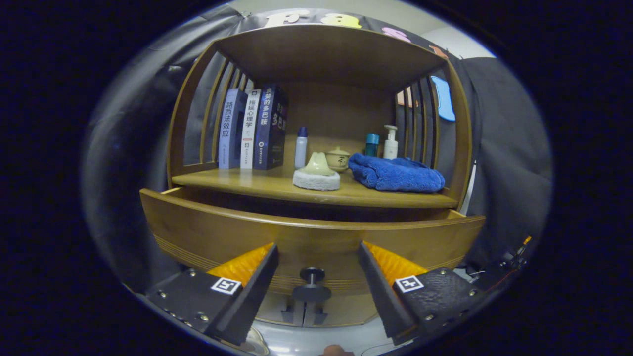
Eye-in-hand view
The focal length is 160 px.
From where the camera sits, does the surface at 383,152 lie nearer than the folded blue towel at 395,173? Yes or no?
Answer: No
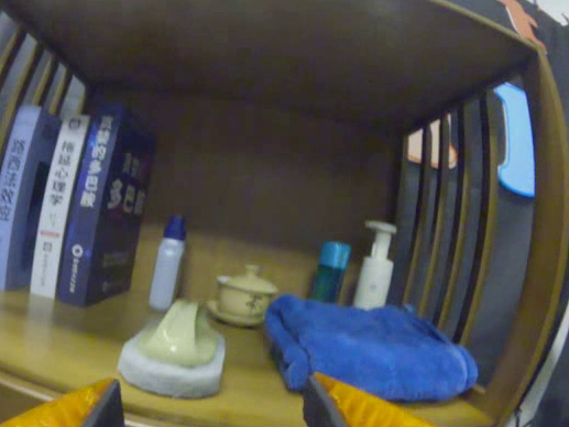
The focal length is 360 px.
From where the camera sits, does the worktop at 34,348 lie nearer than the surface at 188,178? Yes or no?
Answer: Yes
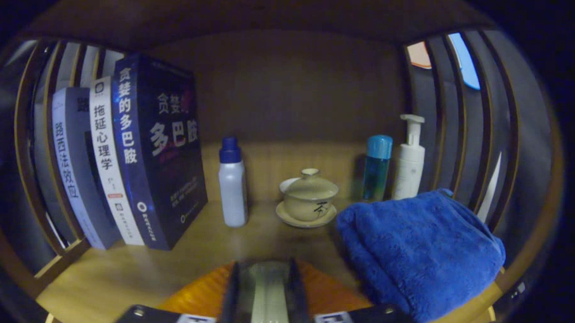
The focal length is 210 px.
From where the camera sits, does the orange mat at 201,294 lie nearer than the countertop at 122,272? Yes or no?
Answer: Yes
